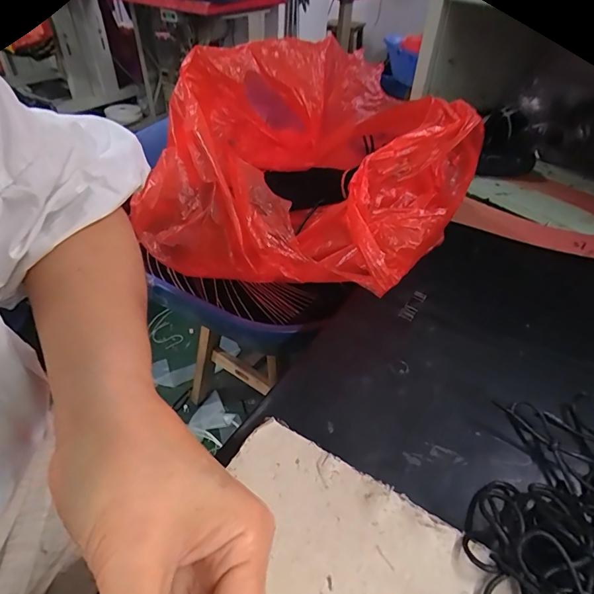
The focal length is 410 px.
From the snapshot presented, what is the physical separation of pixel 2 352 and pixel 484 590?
0.279 meters

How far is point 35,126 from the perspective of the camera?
0.244 metres

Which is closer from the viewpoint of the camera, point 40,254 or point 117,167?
point 40,254

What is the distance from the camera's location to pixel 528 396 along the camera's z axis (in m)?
0.306

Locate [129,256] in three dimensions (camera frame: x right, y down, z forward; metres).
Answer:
(-0.109, -0.026, 0.266)

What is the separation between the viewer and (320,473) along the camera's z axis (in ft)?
0.745

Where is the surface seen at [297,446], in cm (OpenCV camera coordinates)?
(0.0, 8.7, 23.9)

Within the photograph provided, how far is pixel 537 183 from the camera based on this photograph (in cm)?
57.0

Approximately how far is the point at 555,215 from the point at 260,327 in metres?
0.393

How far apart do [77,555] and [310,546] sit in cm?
19.1

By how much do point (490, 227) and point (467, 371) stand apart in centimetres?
23.0

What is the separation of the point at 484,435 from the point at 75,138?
0.339 m

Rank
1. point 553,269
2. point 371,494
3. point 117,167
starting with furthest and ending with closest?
point 553,269 → point 117,167 → point 371,494

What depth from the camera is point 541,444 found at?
0.895 feet

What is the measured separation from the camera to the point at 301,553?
198mm

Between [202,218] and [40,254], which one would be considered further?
[202,218]

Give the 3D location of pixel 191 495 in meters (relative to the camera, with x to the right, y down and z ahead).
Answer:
(-0.038, 0.071, 0.148)

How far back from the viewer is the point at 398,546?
20.3cm

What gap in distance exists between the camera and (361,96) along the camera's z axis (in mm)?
398

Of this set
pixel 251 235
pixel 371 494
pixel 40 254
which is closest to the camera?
pixel 371 494

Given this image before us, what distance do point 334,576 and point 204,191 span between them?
0.340 meters

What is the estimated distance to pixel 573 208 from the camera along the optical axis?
533 millimetres

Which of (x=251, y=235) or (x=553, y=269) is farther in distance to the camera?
(x=553, y=269)
